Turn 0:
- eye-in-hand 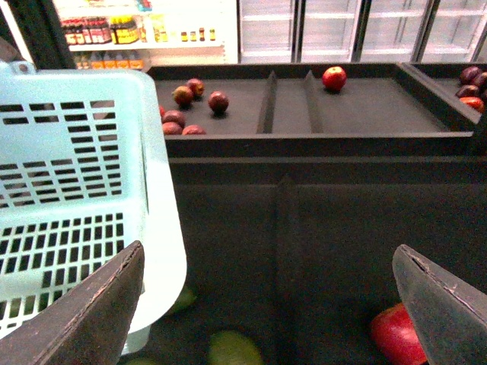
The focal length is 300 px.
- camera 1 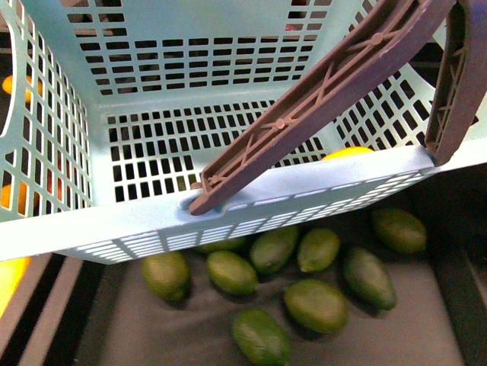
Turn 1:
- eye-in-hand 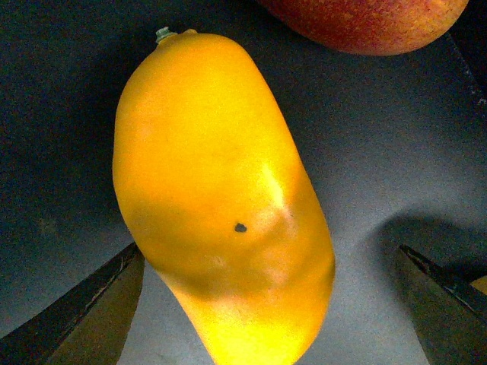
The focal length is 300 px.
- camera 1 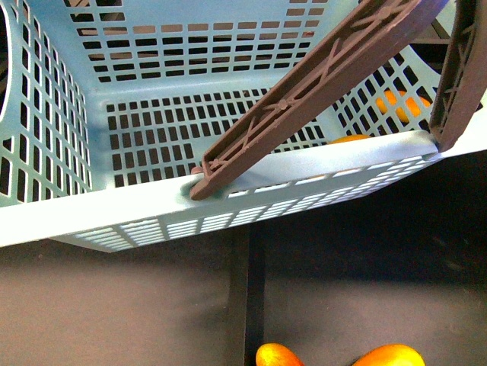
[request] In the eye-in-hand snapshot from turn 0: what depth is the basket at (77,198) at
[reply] 421 millimeters
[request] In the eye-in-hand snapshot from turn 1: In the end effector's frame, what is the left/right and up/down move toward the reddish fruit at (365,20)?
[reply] 28 millimeters to the right and 68 millimeters up
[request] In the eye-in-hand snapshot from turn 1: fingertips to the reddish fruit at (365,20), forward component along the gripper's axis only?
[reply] 25 millimeters
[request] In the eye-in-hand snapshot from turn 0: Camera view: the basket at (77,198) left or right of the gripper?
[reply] left
